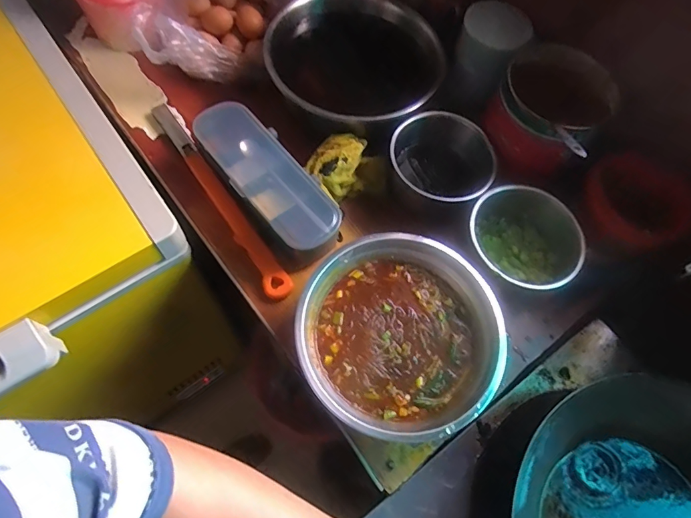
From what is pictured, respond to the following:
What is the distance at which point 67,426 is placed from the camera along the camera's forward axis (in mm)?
255

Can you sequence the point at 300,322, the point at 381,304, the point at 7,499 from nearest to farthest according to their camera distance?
1. the point at 7,499
2. the point at 300,322
3. the point at 381,304

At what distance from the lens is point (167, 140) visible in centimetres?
69.1

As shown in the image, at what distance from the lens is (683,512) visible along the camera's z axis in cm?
57.9

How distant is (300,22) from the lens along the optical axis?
0.699 meters

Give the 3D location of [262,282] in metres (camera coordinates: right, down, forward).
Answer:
(-0.115, 0.032, 0.593)

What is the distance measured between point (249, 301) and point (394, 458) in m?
0.276

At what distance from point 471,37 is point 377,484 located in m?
0.632

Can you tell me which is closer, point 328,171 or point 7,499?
point 7,499

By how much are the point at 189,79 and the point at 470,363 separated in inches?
24.89

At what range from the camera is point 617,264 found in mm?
612

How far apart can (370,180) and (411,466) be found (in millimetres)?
404

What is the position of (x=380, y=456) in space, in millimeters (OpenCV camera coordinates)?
(43, 241, 525)

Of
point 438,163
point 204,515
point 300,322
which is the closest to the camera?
point 204,515

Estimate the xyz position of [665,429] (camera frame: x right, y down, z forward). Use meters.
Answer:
(0.448, 0.239, 0.602)

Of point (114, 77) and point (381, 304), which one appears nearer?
point (381, 304)

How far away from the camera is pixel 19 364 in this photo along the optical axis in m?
0.508

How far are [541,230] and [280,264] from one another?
0.395m

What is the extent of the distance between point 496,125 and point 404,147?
139 millimetres

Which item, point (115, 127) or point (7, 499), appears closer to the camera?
point (7, 499)

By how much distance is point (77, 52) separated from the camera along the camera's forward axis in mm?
760

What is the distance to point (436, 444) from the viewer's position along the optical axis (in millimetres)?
537

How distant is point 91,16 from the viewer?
713 mm
